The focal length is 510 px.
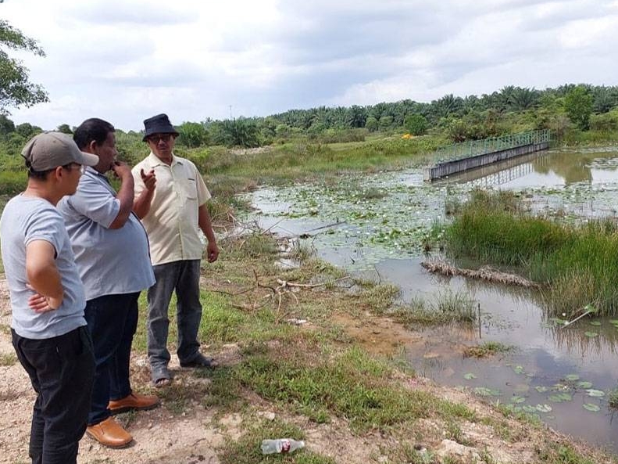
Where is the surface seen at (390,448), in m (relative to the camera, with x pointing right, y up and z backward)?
(0.44, -1.17, -2.74)

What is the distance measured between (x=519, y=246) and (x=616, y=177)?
1298 centimetres

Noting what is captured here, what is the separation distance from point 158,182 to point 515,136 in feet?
96.8

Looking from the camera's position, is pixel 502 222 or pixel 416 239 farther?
pixel 416 239

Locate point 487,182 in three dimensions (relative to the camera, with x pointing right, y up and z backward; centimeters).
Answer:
(672, 186, -1894)

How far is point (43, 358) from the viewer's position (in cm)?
191

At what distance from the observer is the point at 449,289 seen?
6.58 metres

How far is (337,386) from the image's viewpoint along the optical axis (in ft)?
10.9

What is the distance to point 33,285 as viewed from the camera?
5.90ft

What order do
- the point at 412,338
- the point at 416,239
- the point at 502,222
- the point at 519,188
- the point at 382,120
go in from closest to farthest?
the point at 412,338 < the point at 502,222 < the point at 416,239 < the point at 519,188 < the point at 382,120

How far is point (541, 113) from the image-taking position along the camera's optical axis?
39.2m

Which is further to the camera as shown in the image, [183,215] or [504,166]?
[504,166]

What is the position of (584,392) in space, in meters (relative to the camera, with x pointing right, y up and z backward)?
(2.14, -1.25, -3.92)

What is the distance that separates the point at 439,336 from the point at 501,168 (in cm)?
2071

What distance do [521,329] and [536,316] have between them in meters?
0.48

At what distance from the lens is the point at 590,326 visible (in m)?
5.17

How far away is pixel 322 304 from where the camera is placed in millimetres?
5963

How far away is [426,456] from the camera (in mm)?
2653

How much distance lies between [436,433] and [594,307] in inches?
133

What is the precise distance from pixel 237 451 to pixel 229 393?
60 centimetres

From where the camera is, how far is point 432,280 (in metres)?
7.09

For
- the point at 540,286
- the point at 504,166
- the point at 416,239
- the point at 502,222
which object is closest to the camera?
the point at 540,286
